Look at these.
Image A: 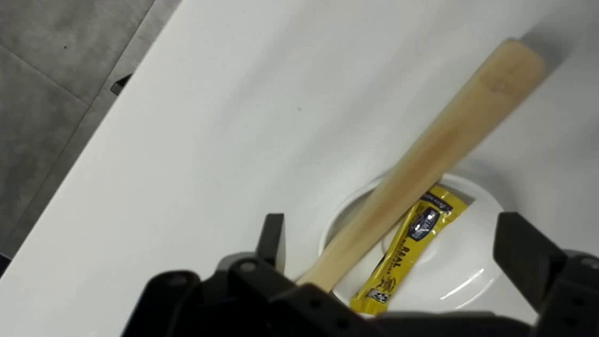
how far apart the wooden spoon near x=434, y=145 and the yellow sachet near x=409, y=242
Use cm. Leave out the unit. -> 7.5
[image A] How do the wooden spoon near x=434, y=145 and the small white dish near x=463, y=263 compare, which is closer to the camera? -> wooden spoon
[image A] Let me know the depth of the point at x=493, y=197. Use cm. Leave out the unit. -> 22.6
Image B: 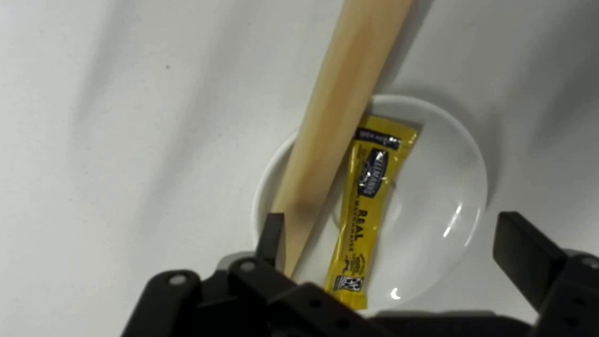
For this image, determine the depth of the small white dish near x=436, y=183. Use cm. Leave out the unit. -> 20.8
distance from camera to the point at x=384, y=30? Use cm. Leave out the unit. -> 15.0
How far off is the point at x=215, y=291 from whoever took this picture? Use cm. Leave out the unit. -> 11.3
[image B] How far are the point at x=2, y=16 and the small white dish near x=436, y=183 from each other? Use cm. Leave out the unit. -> 20.6
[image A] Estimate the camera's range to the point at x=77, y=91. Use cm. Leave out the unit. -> 121.4
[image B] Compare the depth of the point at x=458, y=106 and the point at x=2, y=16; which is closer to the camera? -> point at x=2, y=16
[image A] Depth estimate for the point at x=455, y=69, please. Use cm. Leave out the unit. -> 20.9
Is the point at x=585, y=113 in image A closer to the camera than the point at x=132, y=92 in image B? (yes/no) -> No
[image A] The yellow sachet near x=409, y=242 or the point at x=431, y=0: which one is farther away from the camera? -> yellow sachet near x=409, y=242
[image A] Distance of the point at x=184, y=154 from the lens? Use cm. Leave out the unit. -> 24.7
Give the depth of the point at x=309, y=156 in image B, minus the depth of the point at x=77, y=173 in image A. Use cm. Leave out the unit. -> -9.3
